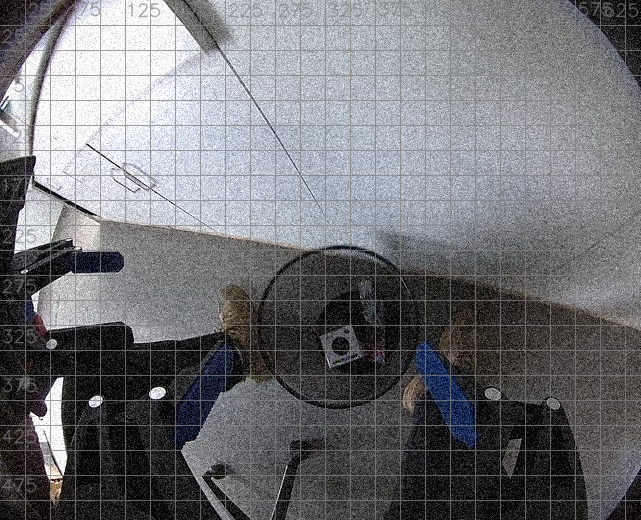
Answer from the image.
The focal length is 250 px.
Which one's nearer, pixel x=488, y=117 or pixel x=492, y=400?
Pixel x=492, y=400.
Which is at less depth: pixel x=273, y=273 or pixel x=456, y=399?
Pixel x=456, y=399.
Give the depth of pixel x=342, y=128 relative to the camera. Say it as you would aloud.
Nineteen centimetres.
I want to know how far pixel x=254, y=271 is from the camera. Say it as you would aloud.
Seventy-four centimetres.
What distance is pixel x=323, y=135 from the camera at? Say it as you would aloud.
Twenty centimetres.
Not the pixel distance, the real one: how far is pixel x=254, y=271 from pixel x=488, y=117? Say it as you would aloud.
Seventy-one centimetres.
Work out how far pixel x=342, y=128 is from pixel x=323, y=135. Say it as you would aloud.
Two centimetres.
